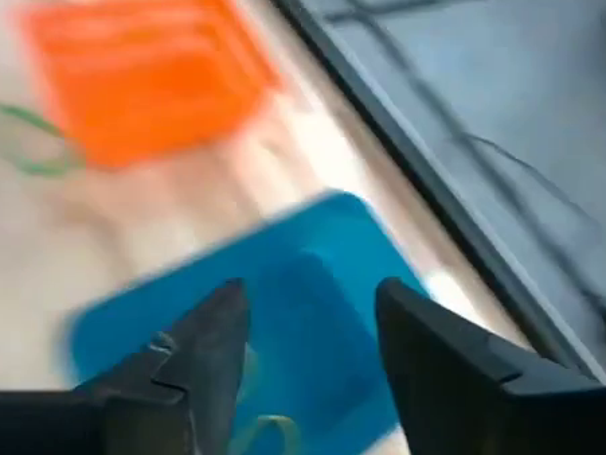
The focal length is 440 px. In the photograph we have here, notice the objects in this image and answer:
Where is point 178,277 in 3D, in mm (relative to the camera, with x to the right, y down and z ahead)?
(-67, 27, 232)

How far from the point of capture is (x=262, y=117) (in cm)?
36.7

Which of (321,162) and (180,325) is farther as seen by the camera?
(321,162)

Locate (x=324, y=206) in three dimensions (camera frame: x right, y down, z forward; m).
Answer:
(0.013, -0.013, 0.276)

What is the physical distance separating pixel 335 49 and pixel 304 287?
0.756 ft

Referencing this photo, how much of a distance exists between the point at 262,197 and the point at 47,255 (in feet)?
0.498

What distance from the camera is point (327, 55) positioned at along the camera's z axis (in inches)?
15.95

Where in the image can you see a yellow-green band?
(260, 438)

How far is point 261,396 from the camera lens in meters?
0.266

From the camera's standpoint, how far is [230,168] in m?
0.336

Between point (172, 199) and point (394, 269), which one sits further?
point (172, 199)

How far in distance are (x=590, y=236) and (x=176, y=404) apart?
1.940 metres

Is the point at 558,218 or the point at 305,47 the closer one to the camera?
the point at 305,47

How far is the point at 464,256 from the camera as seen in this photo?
0.362 meters

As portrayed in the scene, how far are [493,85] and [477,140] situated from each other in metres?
0.365

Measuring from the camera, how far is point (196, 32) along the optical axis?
361 millimetres

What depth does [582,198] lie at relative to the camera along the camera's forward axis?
1.752 m

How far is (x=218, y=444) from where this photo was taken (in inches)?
2.97
